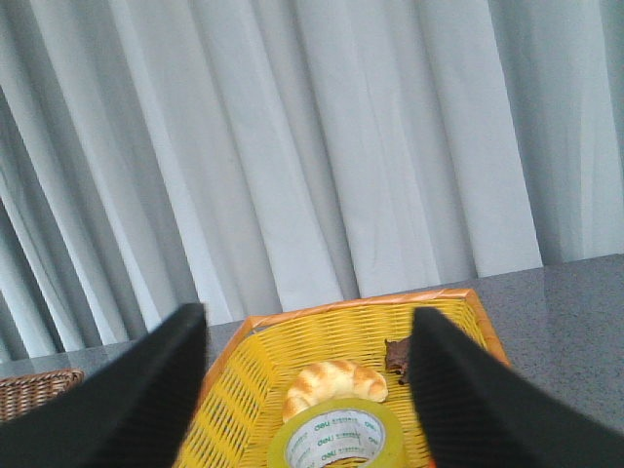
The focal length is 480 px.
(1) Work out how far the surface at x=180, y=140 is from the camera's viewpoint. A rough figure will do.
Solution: 75 cm
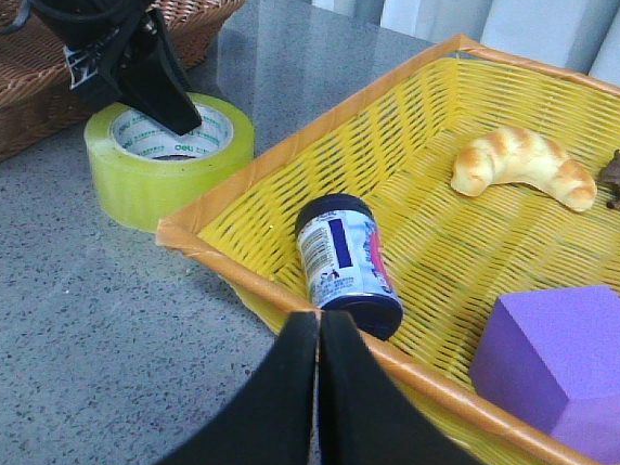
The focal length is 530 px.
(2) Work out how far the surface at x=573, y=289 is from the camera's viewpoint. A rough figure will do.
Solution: 26 cm
